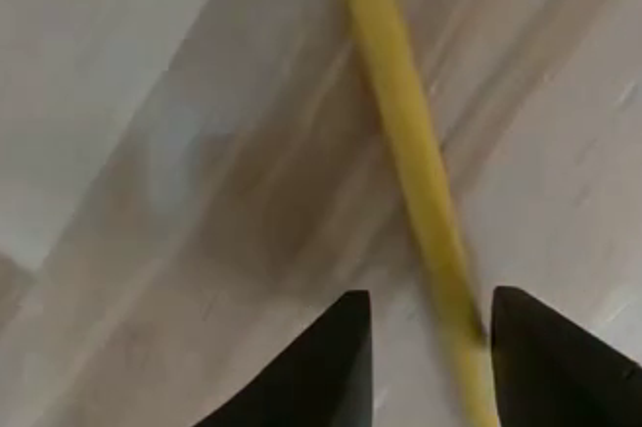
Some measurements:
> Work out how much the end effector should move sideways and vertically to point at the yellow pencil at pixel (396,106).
0.6 centimeters to the left and 3.4 centimeters up in the end effector's frame.
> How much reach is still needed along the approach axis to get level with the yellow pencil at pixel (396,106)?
Close to 0.9 centimeters.
